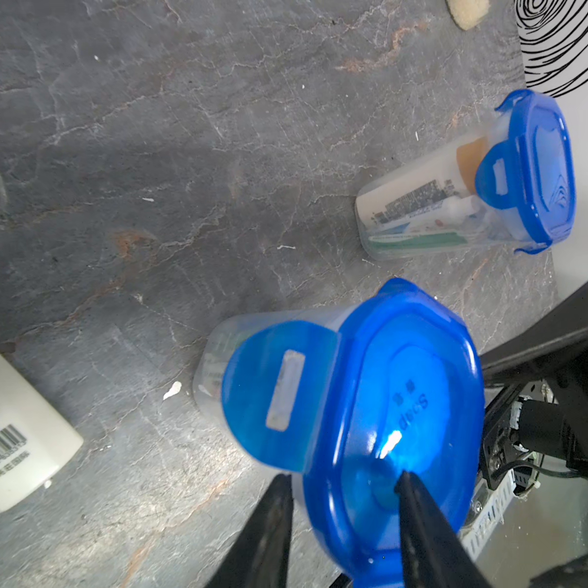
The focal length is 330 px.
How far away along the pointing direction is the closed jar at pixel (538, 167) from the gripper fingertips? Reply in plain English.
About 13.1 cm.
How far should the hand move laterally to line up with the closed jar at pixel (538, 167)? Reply in plain English.
It comes to 10.8 cm right.
